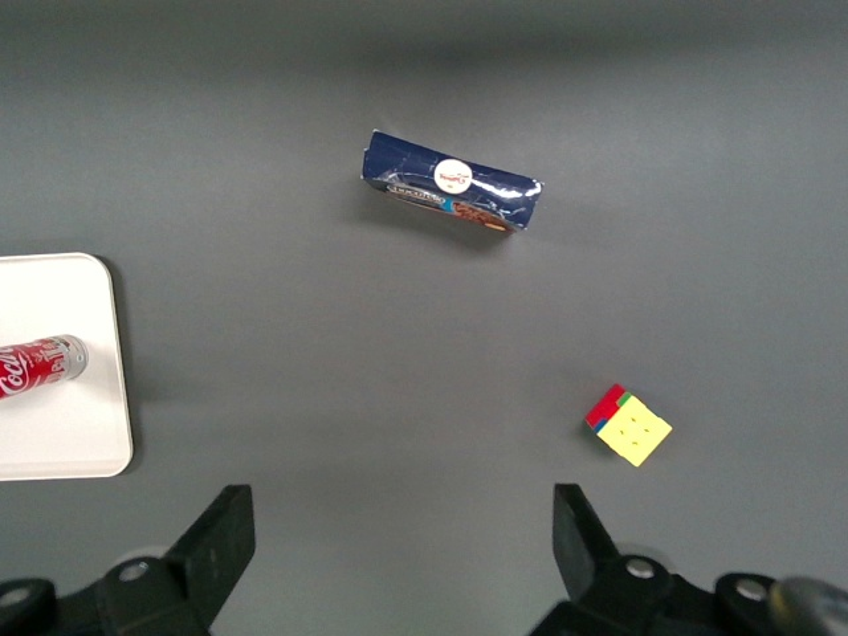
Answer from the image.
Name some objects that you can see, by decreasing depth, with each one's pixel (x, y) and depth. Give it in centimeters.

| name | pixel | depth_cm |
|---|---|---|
| white tray | [80, 427] | 60.7 |
| red soda can | [61, 358] | 56.3 |
| yellow puzzle cube | [620, 420] | 53.0 |
| blue snack package | [490, 198] | 44.0 |

